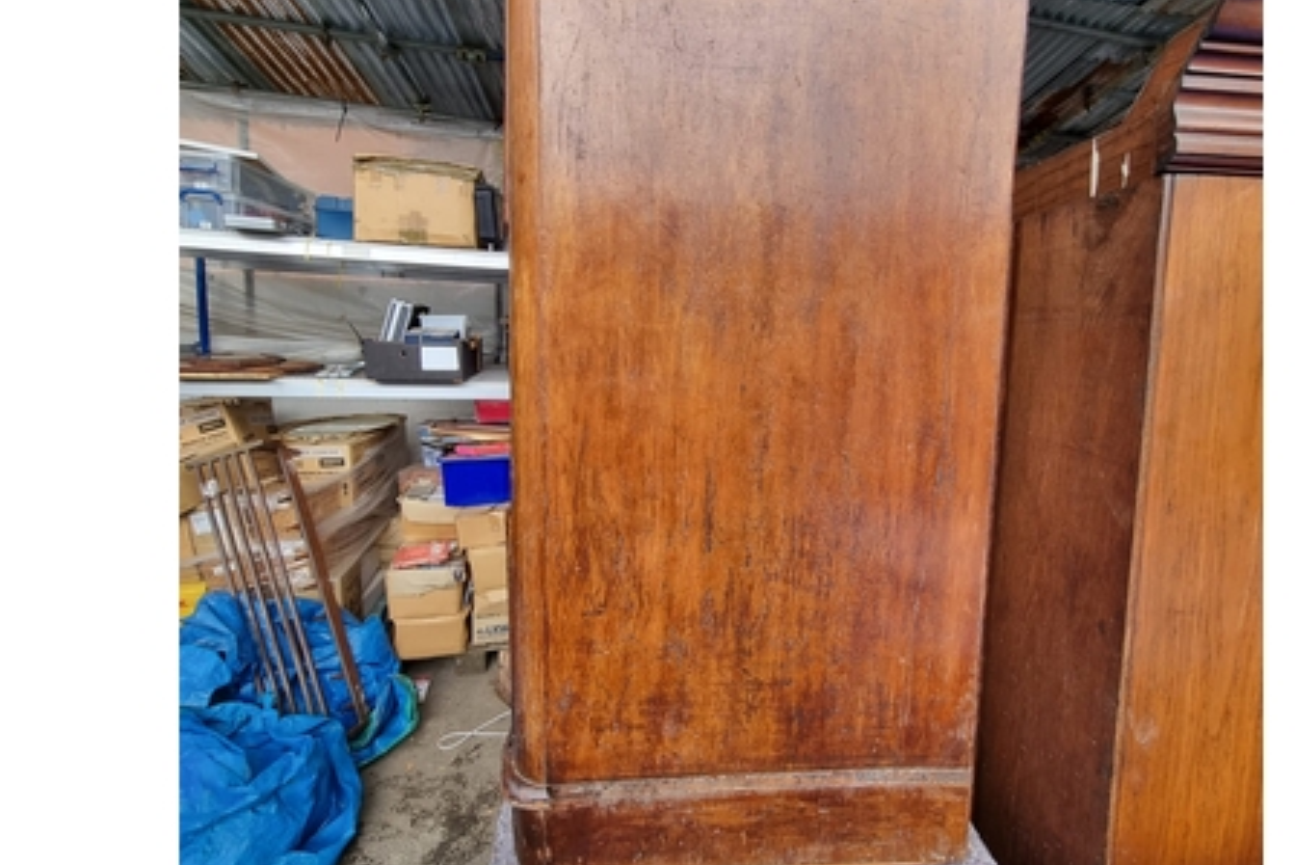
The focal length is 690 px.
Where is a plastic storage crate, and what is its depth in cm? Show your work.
Pixel: (238, 192)
Endpoints: (180, 172), (313, 218)
Size in the image = √((313 − 180)² + (218 − 172)²) = 141 px
Real size ≈ 39.7 cm
Depth = focal length × real size ÷ size in the image = 690 × 39.7 ÷ 141 = 194.3 cm
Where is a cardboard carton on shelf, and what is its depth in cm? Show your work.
Pixel: (414, 201)
Endpoints: (354, 192), (475, 209)
Size in the image = √((475 − 354)² + (209 − 192)²) = 122 px
Real size ≈ 36.0 cm
Depth = focal length × real size ÷ size in the image = 690 × 36.0 ÷ 122 = 203.6 cm
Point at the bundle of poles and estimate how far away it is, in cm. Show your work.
Pixel: (276, 582)
Endpoints: (229, 452), (325, 716)
Size in the image = √((325 − 229)² + (716 − 452)²) = 281 px
Real size ≈ 83.3 cm
Depth = focal length × real size ÷ size in the image = 690 × 83.3 ÷ 281 = 204.5 cm
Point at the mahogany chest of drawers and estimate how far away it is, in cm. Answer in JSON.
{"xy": [750, 380], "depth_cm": 70.1}
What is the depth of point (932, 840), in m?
0.76
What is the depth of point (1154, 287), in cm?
76.4
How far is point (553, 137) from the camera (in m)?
0.66
